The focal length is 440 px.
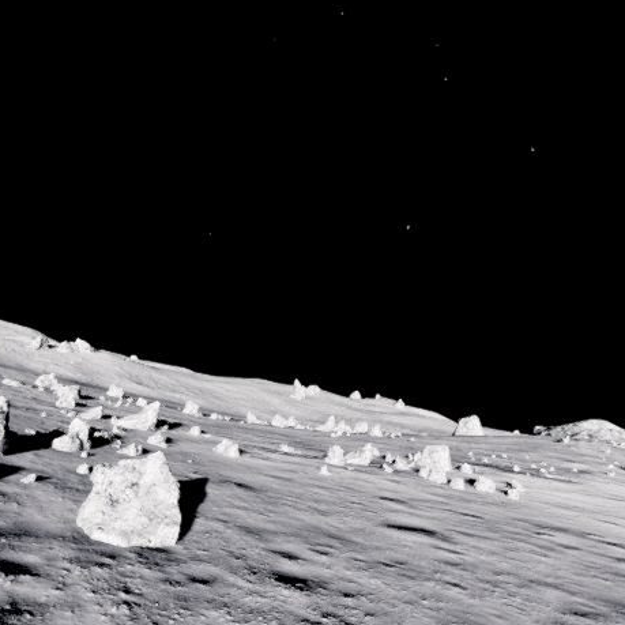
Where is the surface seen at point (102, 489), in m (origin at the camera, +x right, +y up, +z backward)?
(-3.60, -3.02, -7.33)

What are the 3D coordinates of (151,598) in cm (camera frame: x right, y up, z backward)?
(-191, -336, -513)

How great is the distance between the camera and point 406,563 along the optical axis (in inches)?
334

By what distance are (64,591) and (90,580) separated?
40cm

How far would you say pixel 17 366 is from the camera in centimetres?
5593

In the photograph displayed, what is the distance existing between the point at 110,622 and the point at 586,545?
13.1 m

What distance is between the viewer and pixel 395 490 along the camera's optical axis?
15699 millimetres

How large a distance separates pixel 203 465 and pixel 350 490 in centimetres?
485

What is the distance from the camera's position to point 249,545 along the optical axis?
301 inches

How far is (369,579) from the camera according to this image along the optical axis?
7266mm

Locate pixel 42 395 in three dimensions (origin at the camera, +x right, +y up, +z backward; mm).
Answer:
(-16301, -5027, -25484)

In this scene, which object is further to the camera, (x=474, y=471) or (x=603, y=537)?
(x=474, y=471)

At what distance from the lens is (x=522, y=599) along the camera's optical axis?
7856mm

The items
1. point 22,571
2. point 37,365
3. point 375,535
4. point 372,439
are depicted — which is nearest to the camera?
point 22,571

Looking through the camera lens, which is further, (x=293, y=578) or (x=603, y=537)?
(x=603, y=537)

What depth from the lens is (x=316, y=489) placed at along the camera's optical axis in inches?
542

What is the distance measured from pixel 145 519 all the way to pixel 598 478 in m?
28.5

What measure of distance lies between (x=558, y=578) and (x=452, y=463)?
1522 centimetres

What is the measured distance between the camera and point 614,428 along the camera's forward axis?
49007mm

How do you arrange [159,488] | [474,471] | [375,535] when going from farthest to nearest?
[474,471] → [375,535] → [159,488]

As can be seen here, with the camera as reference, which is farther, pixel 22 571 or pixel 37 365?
pixel 37 365

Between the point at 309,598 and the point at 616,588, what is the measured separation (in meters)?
7.40

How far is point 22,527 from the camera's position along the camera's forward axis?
6279mm
